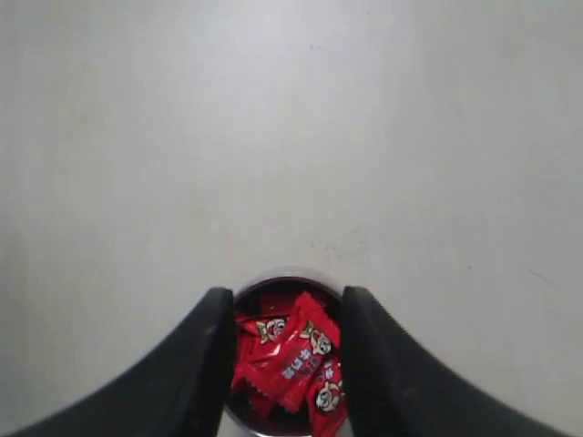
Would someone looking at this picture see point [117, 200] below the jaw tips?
no
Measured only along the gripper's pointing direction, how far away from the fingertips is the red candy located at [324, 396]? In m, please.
0.038 m
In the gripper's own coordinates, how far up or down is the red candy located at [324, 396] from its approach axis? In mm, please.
63 mm down
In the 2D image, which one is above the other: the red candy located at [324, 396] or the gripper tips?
the gripper tips
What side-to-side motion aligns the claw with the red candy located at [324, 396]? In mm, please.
15 mm right
